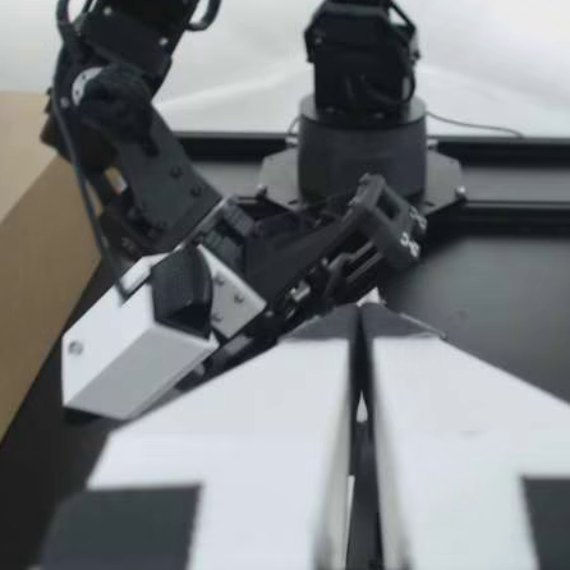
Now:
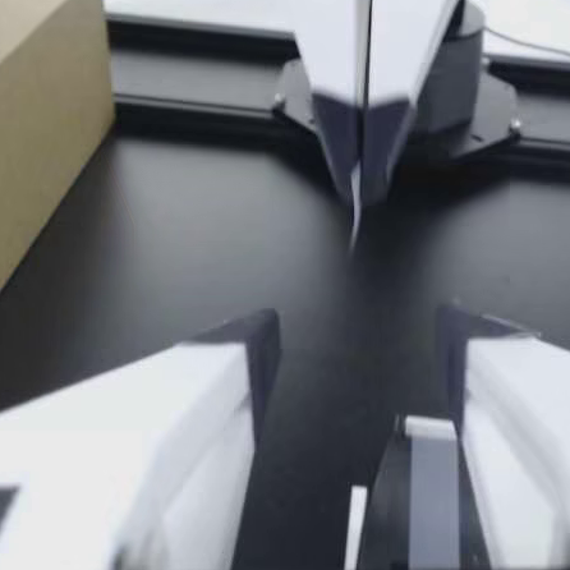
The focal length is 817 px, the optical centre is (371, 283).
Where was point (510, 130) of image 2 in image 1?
[456, 196]
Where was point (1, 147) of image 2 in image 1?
[43, 243]
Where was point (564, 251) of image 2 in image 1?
[512, 289]
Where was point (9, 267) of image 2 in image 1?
[52, 343]
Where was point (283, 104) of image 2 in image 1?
[264, 191]
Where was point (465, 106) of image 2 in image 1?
[417, 180]
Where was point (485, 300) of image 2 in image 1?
[449, 334]
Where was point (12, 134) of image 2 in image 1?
[50, 233]
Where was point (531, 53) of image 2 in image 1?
[473, 131]
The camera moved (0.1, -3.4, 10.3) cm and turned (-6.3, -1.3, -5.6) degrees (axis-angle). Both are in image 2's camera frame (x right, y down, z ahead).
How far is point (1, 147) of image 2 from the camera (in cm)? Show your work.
Same point in image 1: (43, 243)
Lens distortion: small
Without the rotation = (43, 243) rotated by (6.3, 1.3, 5.6) degrees = (70, 122)
Parallax in x = 70 - 1 = 69 px
Pixels from centre = 70 - 371 = -301 px
Depth = (focal length · move right - pixels from centre · move ahead) / parallax = (817 · 0.1 - (-301) · 10.3) / 69 = (81.7 - (-3100.3)) / 69 = 3182 / 69 = 46.1 cm
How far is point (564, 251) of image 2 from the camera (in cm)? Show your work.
Same point in image 1: (512, 289)
Lens distortion: small
Without the rotation = (512, 289) rotated by (6.3, 1.3, 5.6) degrees = (535, 214)
Parallax in y = 214 - 251 = -37 px
Pixels from centre = 214 - 283 = -69 px
Depth = (focal length · move down - pixels from centre · move ahead) / parallax = (817 · (-3.4) - (-69) · 10.3) / (-37) = (-2777.8 - (-710.7)) / (-37) = -2067.1 / (-37) = 55.9 cm
